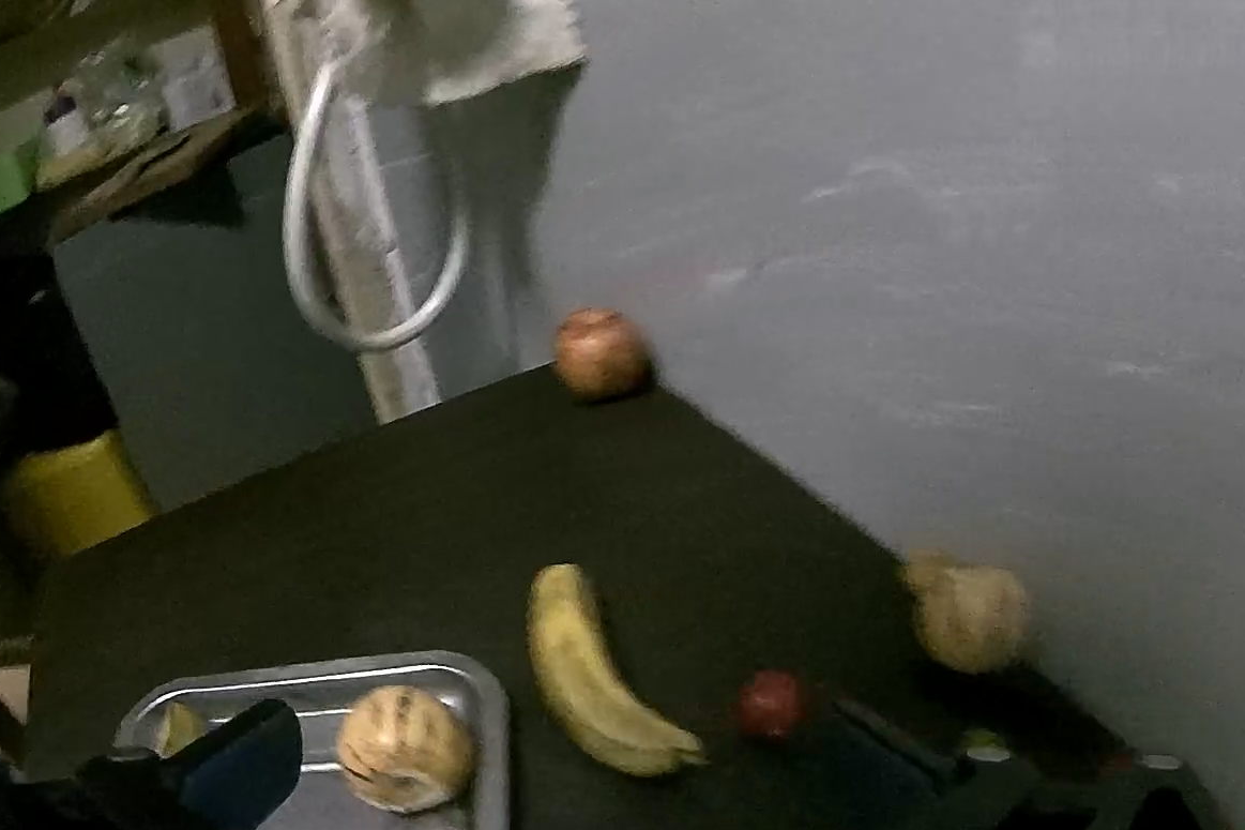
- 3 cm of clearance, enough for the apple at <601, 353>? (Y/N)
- N
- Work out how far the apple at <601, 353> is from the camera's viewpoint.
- 53.2 cm
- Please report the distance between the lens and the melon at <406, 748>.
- 29.4 cm
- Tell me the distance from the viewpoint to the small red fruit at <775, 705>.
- 31.0 cm
